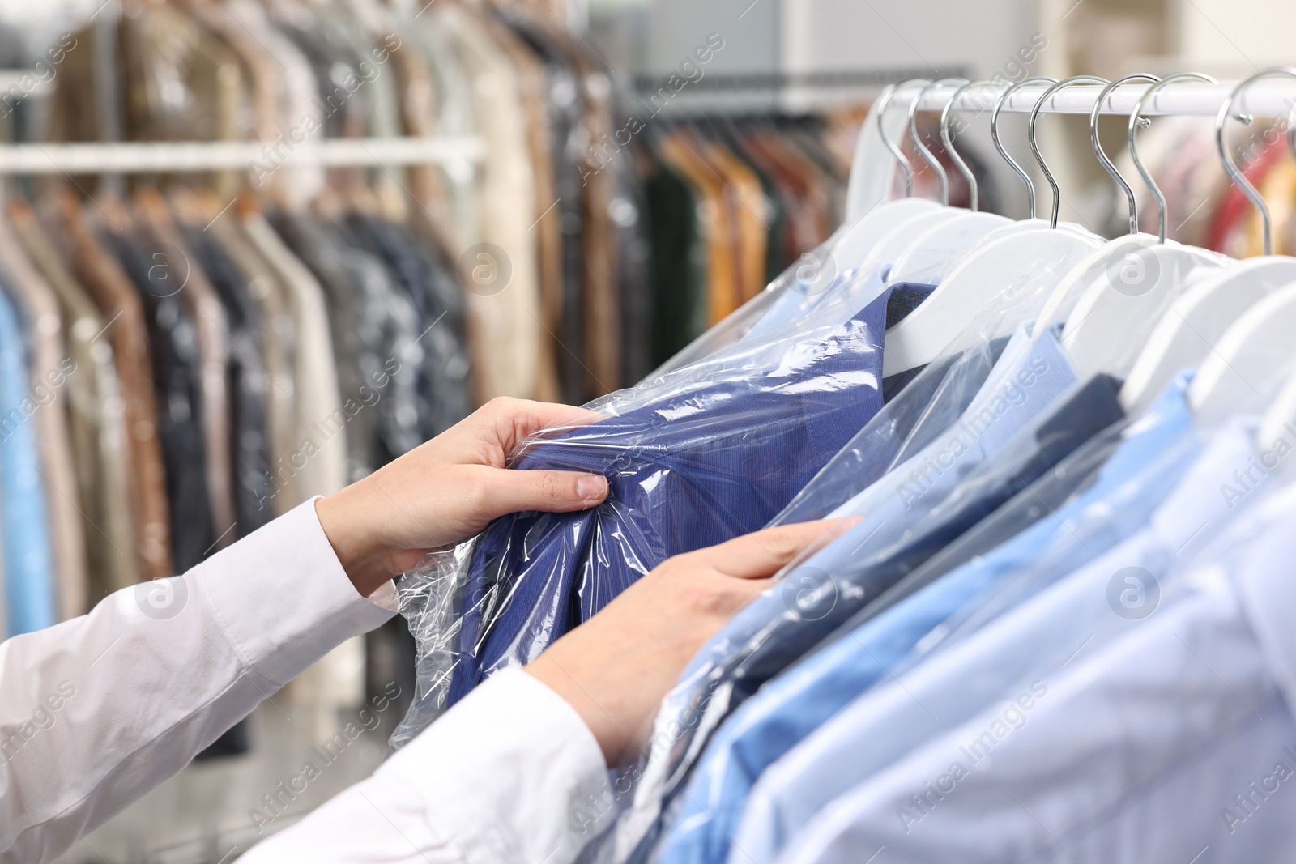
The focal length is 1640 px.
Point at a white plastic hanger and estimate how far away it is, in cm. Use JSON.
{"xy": [1131, 283], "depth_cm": 116.4}
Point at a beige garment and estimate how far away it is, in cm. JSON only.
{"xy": [321, 457], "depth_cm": 227.4}
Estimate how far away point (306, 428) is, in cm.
229.2
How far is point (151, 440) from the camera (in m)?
2.234
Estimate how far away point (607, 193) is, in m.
2.519
